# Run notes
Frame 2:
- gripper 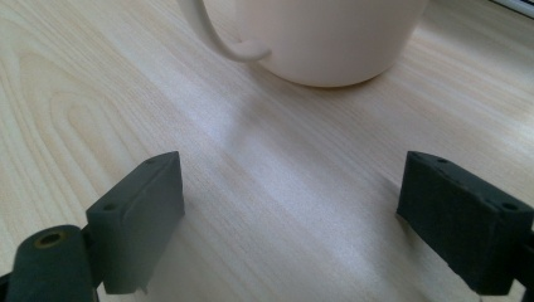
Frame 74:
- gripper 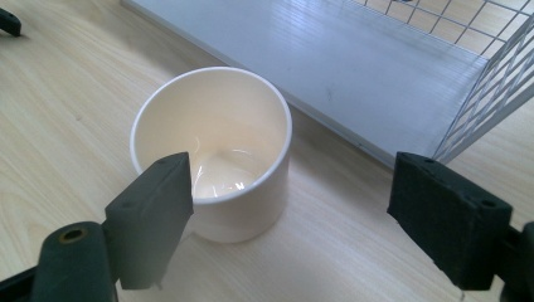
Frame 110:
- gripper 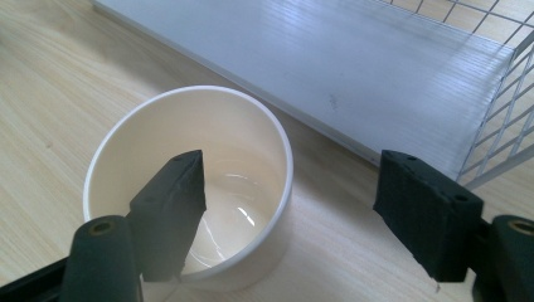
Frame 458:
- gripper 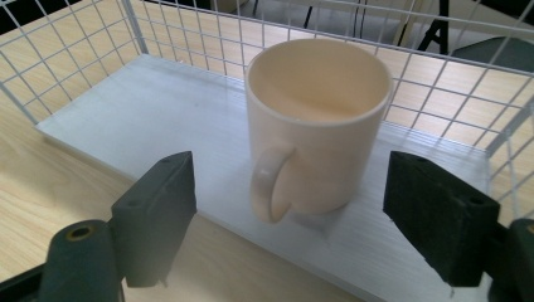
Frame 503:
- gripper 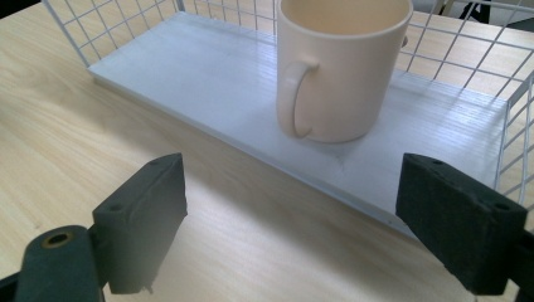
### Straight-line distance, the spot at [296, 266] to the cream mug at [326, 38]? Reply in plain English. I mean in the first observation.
They're about 82mm apart.

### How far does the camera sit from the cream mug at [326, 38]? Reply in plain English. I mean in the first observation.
The cream mug at [326, 38] sits about 100mm away.

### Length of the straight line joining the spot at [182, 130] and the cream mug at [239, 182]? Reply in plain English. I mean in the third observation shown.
They're about 65mm apart.

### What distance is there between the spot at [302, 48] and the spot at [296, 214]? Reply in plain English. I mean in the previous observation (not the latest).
Roughly 114mm in a straight line.

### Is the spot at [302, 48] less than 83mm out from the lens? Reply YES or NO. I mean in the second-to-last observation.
NO

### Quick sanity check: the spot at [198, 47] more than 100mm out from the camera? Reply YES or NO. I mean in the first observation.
YES

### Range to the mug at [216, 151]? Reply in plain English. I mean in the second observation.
234mm or so.

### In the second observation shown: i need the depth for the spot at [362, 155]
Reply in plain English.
Approximately 229mm.

